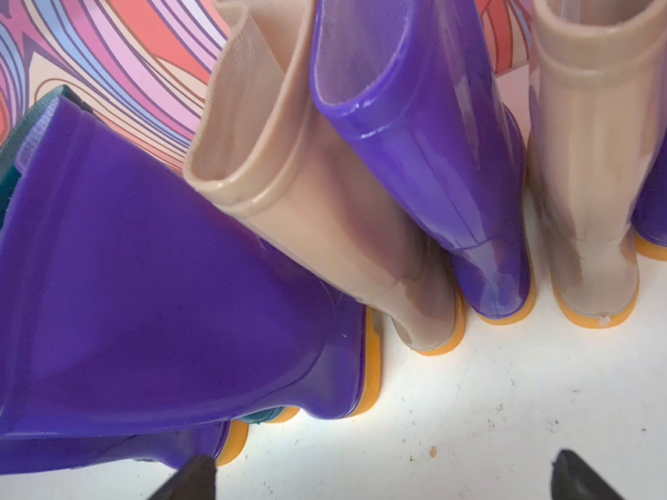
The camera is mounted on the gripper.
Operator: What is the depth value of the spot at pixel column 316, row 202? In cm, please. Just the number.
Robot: 15.8
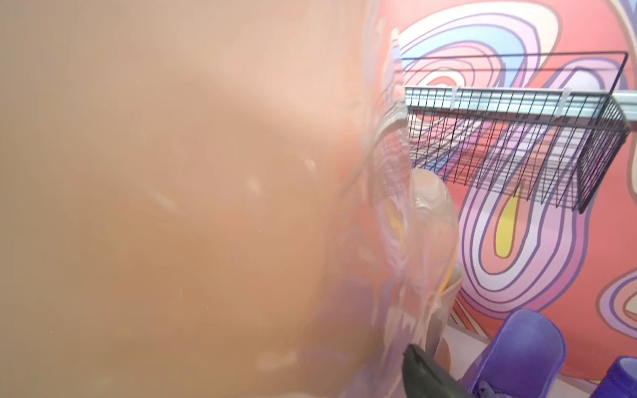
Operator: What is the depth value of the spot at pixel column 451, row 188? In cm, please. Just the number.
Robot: 58.6
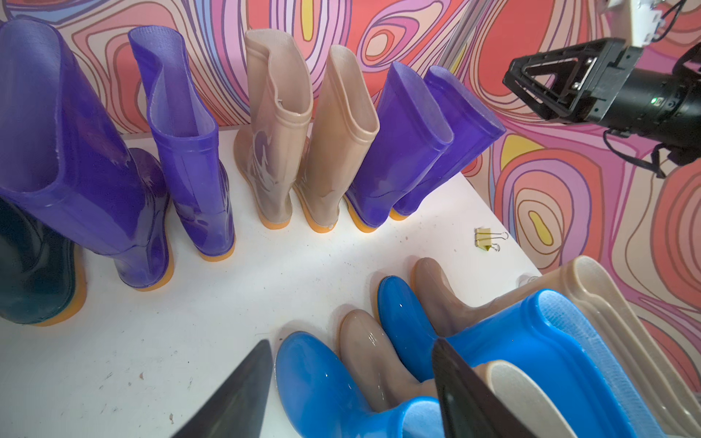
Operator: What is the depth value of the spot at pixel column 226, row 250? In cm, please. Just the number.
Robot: 39.5
